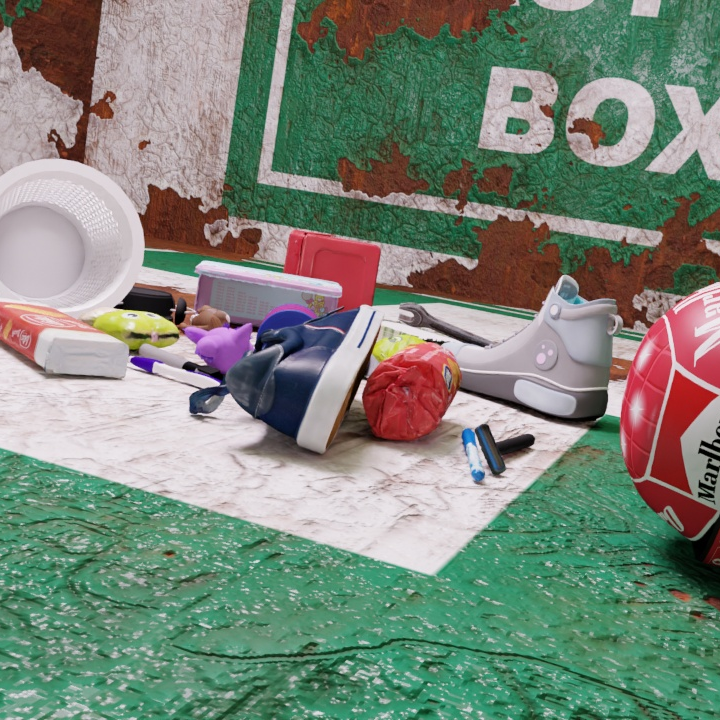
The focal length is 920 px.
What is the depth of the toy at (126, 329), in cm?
102.2
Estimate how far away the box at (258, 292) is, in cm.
134.8
